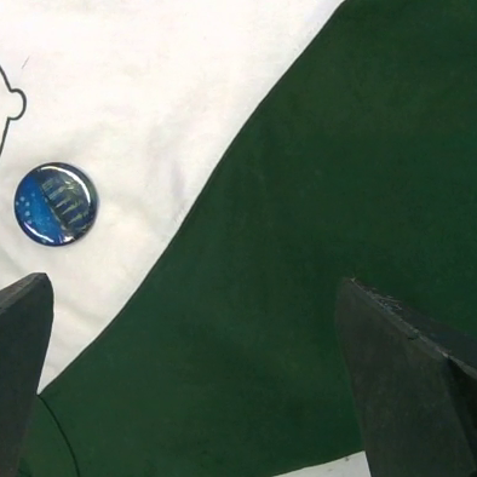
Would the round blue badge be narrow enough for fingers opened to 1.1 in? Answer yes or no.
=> No
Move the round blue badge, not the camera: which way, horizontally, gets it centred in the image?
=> right
